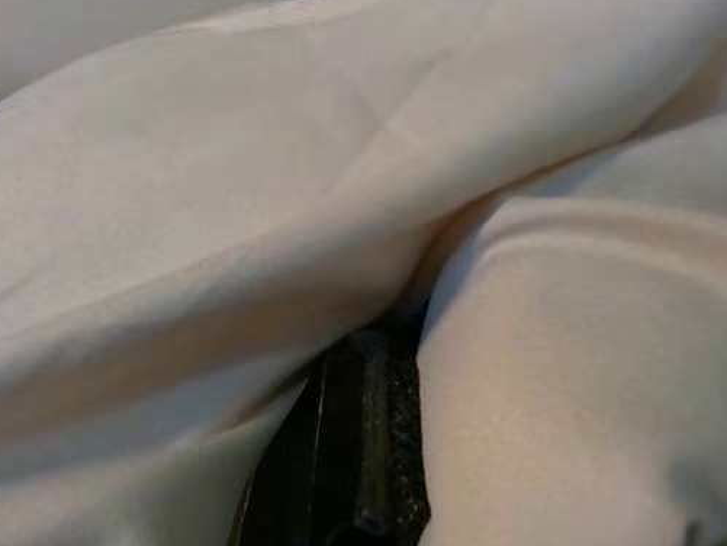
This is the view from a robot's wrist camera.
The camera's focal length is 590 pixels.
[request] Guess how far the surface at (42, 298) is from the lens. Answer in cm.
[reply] 6.8 centimetres.
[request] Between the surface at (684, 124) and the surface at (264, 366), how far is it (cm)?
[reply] 7.5 centimetres.
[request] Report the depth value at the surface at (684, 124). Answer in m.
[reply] 0.094 metres.
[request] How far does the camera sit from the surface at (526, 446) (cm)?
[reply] 5.6 centimetres.
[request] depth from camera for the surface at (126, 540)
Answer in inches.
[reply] 2.4 inches.
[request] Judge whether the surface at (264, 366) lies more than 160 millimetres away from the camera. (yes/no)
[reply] No.
